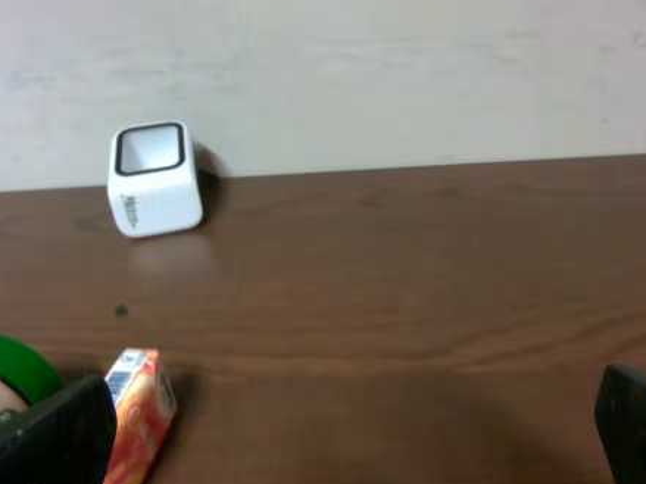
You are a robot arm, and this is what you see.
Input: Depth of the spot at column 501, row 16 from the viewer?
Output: 0.488m
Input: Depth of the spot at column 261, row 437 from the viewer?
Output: 0.281m
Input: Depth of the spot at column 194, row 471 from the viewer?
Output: 0.267m
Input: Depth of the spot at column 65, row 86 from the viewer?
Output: 0.567m
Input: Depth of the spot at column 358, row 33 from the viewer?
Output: 0.508m
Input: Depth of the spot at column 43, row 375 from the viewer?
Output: 0.288m
